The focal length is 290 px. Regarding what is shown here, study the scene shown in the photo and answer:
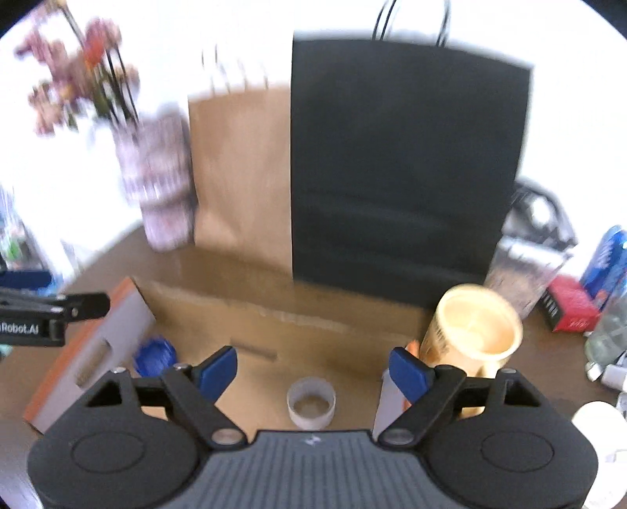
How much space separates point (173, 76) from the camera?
0.370m

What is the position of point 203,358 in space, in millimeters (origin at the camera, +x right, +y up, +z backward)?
(-128, -89, -313)

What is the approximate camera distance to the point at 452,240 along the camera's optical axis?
30.0cm

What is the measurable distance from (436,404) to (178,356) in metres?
0.317

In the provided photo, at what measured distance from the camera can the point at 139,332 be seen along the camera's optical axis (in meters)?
0.324

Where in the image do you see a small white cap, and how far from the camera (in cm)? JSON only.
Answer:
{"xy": [312, 403], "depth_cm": 27.3}

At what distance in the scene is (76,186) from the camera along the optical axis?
2.121ft

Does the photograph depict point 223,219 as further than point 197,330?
Yes

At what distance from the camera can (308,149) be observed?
300mm

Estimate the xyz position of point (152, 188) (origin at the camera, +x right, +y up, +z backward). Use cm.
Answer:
(-26.5, 15.2, -40.5)

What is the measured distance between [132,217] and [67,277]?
3.079 ft

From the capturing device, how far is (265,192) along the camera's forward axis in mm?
387

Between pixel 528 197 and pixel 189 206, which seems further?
pixel 189 206

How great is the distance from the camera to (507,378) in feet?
0.251

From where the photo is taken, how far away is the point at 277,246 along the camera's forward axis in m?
0.423

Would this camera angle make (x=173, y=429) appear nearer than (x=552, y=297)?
Yes

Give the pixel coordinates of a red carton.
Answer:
[568, 309]

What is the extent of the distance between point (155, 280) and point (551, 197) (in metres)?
0.607

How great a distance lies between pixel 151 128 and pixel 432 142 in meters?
0.391
